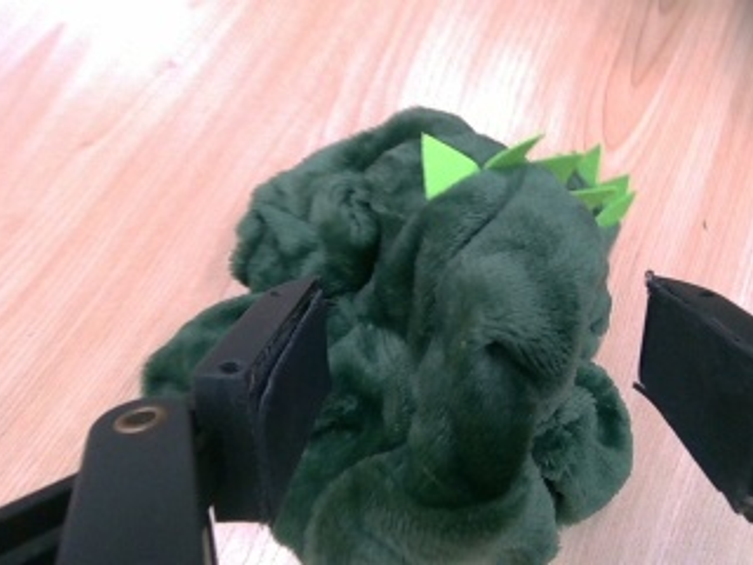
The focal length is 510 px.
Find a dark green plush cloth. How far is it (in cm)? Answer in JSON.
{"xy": [467, 455], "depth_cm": 11.4}
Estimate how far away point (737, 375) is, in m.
0.074
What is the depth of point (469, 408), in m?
0.112
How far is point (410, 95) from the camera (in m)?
0.244
